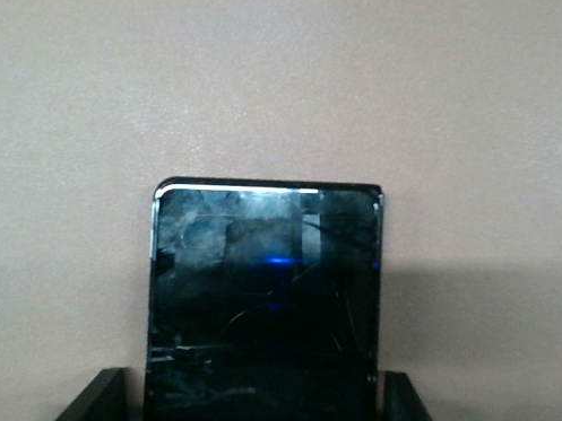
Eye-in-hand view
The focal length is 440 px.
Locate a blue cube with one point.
This image doesn't seem to have a blue cube in it.
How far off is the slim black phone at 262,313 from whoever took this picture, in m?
The depth is 0.133 metres.
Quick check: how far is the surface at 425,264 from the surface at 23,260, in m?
Looks like 0.134 metres.
